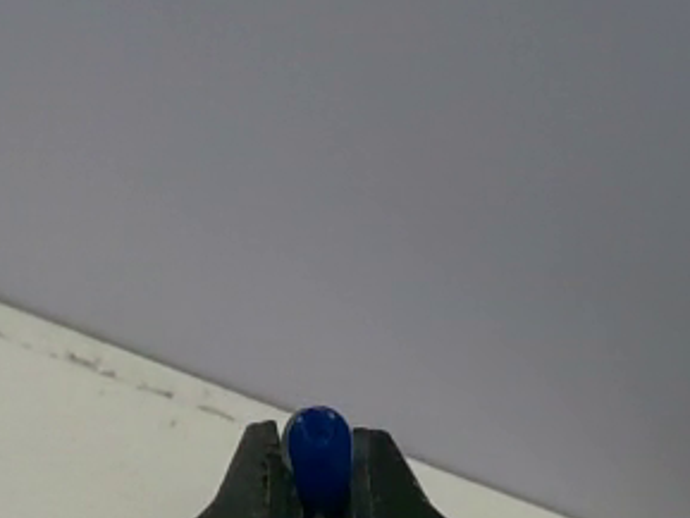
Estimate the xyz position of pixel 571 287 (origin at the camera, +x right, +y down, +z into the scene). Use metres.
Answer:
(0.079, 0.010, 0.331)

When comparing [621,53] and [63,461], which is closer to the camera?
[621,53]

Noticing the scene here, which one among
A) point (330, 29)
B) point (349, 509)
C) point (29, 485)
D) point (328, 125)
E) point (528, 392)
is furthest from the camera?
point (29, 485)

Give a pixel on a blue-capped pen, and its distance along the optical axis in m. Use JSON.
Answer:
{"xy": [316, 457], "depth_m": 0.124}

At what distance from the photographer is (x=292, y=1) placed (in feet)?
0.944

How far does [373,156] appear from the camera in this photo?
320 mm

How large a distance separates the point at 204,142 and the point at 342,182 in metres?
0.054

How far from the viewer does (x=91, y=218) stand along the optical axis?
1.312 feet

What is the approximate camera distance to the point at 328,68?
30.1 cm

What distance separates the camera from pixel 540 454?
407mm

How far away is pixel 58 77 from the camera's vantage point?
0.346 metres

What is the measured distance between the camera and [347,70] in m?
0.299

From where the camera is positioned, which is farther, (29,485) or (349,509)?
(29,485)

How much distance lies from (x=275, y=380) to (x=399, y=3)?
0.215 metres

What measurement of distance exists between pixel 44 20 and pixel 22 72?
0.030m

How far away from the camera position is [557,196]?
0.999 feet

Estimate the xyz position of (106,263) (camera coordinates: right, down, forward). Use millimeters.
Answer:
(-107, 2, 419)

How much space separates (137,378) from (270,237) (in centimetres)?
13.2
